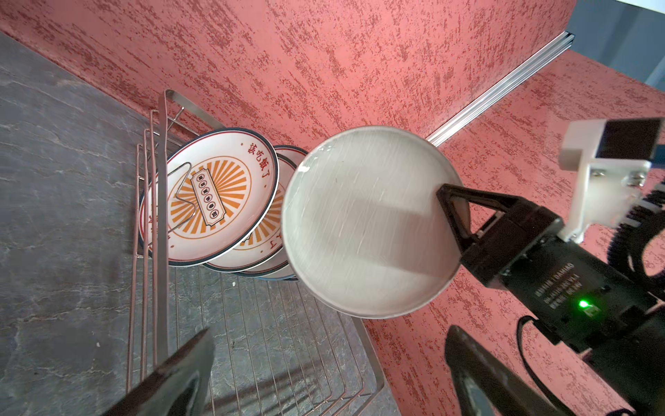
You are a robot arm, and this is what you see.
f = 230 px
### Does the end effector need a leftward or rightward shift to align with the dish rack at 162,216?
left

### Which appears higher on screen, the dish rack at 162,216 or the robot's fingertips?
the dish rack at 162,216

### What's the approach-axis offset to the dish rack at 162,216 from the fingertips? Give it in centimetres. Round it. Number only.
11

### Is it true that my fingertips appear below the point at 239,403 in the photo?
no

